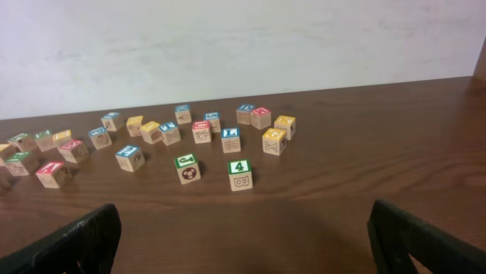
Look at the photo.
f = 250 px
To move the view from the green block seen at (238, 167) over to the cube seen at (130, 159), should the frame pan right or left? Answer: Left.
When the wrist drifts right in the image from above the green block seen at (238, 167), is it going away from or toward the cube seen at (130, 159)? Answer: Away from.
